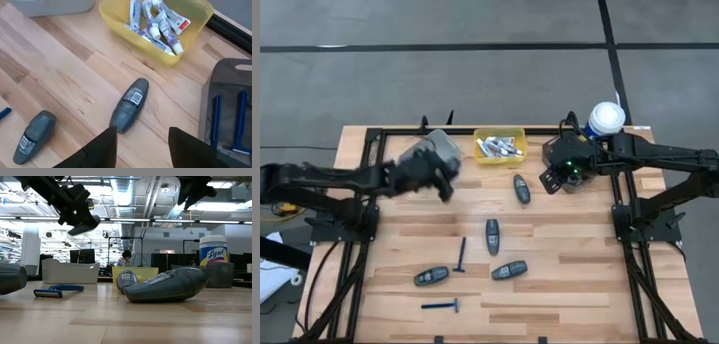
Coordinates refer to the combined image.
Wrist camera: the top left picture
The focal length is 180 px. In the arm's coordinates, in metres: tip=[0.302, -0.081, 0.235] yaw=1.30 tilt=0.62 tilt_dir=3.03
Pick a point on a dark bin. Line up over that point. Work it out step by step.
Dark bin: pixel (239, 74)
Spot straight below the gripper: (146, 146)
Gap right in the image ≈ 0.170 m
Gap up in the image ≈ 0.125 m
Image right, in the arm's axes = (cos(yaw), sin(yaw)) = (cos(1.30), sin(1.30)) = (0.267, 0.964)
Image up, in the arm's axes = (-sin(yaw), cos(yaw)) = (-0.964, 0.267)
Move = gap right × image right + gap up × image up = 0.170 × (0.267, 0.964) + 0.125 × (-0.964, 0.267) = (-0.075, 0.197) m
Target = tip + move = (0.302, -0.081) + (-0.075, 0.197) = (0.227, 0.116) m
Distance to move = √((-0.075)² + 0.197²) = 0.211 m
Lined up before the move (within 0.02 m)? 0.211 ≥ 0.02, so no
